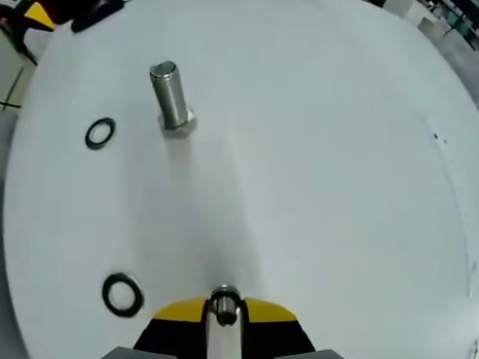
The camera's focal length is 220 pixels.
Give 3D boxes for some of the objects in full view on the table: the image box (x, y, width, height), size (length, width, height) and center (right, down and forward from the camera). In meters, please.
- silver metal bolt: [149, 61, 47, 77]; [0.026, 0.020, 0.065]; [-0.046, -0.056, 0.149] m

